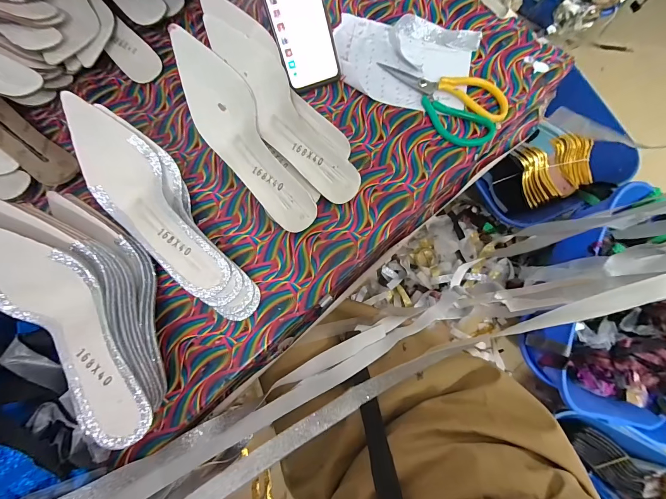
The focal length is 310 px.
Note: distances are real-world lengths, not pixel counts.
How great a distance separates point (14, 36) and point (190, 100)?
0.285m

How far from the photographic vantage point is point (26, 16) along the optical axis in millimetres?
408

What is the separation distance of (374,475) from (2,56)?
69.7 cm

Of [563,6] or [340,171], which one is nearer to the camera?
[340,171]

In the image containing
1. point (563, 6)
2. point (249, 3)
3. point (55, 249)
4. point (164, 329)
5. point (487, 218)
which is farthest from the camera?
point (563, 6)

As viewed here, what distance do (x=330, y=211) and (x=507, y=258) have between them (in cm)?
87.4

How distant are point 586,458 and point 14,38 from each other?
149.2 centimetres

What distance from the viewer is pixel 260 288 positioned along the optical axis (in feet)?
1.250

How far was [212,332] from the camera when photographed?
1.230 feet

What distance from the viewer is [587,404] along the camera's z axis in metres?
0.775

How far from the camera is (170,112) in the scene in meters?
0.452

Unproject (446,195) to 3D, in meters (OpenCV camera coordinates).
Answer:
(0.177, -0.084, 0.476)

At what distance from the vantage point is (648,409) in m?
0.857

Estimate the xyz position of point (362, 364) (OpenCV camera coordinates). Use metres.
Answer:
(0.042, 0.167, 0.443)

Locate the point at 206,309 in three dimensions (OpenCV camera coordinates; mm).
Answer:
(-156, 74, 378)

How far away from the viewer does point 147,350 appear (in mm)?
336

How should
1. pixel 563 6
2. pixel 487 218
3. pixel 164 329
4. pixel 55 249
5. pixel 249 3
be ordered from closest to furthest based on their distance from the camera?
pixel 55 249
pixel 164 329
pixel 249 3
pixel 487 218
pixel 563 6

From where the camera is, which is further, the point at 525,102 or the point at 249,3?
the point at 249,3

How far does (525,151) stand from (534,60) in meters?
0.658

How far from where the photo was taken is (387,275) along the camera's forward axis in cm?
103.8

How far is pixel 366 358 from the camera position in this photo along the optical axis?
1.468ft

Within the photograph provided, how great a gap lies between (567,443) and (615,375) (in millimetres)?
712

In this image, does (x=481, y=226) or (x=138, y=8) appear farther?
(x=481, y=226)
